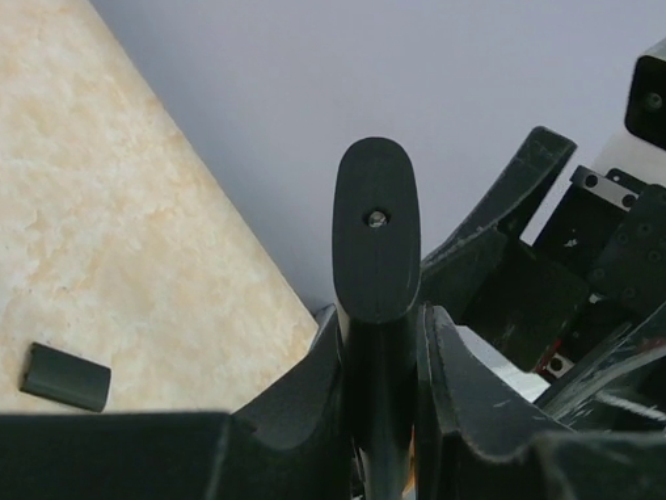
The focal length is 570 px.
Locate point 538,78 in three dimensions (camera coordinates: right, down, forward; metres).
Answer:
(0.256, -0.214, 0.679)

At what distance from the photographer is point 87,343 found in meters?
0.482

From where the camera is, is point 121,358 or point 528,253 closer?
point 528,253

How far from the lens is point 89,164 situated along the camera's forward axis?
0.583 metres

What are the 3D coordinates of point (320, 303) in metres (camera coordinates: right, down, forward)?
(-0.016, 0.082, 0.876)

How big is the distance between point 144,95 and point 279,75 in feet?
0.553

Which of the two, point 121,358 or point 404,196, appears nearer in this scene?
point 404,196

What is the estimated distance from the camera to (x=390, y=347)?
0.094m

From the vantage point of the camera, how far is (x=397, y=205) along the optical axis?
97 mm

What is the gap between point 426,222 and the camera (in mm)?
788

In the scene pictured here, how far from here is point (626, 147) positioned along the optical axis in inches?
9.81

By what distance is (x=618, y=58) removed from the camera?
649mm

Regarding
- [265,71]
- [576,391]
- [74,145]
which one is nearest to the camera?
[576,391]

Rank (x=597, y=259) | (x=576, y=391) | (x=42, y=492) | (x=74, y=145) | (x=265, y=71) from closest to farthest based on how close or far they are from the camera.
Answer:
(x=42, y=492)
(x=576, y=391)
(x=597, y=259)
(x=74, y=145)
(x=265, y=71)

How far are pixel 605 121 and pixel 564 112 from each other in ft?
0.173

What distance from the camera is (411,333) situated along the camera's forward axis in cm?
9.6

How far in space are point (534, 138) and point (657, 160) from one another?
0.055 meters

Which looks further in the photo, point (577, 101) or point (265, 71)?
point (265, 71)

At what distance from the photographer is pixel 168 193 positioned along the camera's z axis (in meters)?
0.669

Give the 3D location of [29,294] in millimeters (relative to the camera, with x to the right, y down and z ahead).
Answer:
(-231, 34, 459)

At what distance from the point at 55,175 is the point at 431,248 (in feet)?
1.561

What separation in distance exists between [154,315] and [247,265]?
194mm

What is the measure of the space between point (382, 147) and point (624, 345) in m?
0.134
